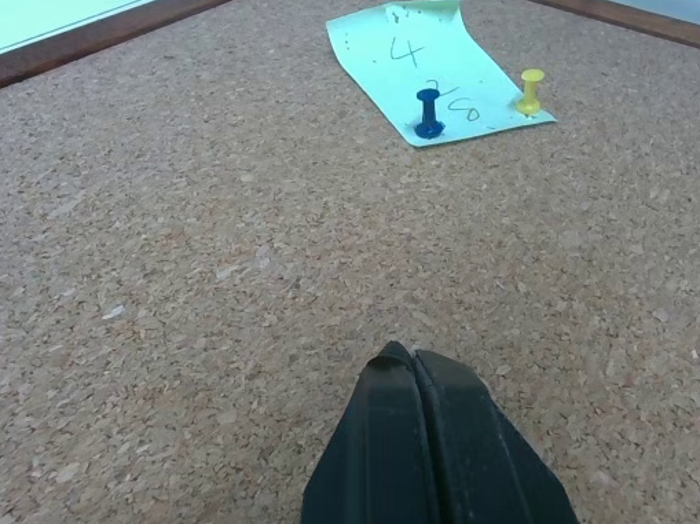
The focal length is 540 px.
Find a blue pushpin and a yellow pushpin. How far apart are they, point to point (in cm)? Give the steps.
Blue pushpin: pixel (429, 128), depth ≈ 16.3 cm
Yellow pushpin: pixel (527, 105), depth ≈ 17.5 cm
Difference in the image plane ≈ 3.5 cm
Depth difference = 17.5 − 16.3 = 1.2 cm
Total distance = √(difference in the image plane² + depth difference²) = √(3.5² + 1.2²) = 3.7 cm
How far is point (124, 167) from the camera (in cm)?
14.8
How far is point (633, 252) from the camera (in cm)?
13.5
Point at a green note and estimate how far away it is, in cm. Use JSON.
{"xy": [399, 48], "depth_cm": 20.2}
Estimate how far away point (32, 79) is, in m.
0.178
